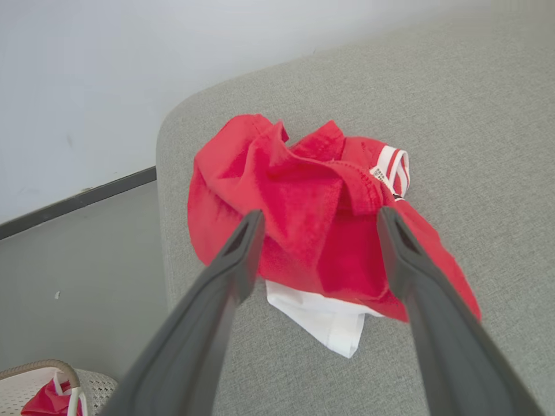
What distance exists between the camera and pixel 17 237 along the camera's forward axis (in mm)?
712

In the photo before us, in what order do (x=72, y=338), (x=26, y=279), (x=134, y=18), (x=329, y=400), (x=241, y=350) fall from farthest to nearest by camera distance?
1. (x=26, y=279)
2. (x=72, y=338)
3. (x=134, y=18)
4. (x=241, y=350)
5. (x=329, y=400)

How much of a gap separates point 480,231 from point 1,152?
0.911 meters

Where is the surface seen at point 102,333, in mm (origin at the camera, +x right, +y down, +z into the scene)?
(-333, 241, 577)

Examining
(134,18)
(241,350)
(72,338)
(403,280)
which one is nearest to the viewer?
(403,280)

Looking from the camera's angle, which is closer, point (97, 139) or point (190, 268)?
point (190, 268)

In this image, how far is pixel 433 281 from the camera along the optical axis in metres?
0.072

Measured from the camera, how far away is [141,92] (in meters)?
0.631

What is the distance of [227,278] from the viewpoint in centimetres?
8.0

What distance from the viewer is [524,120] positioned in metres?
0.249

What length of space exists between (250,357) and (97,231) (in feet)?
2.053

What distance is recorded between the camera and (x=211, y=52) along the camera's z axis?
0.588m

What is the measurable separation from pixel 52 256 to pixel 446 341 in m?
0.814

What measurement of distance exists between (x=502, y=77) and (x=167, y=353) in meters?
0.381

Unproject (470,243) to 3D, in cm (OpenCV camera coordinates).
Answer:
(14.8, 2.7, 20.7)

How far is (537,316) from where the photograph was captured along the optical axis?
0.179 meters

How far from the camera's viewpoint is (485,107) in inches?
10.38

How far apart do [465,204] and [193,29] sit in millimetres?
549

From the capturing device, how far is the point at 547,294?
0.184 m

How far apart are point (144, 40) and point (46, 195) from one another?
0.480 m

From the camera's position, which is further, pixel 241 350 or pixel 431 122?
pixel 431 122

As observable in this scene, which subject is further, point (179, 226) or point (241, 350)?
point (179, 226)

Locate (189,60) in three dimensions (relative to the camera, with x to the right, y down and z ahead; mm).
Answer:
(-176, -297, 592)
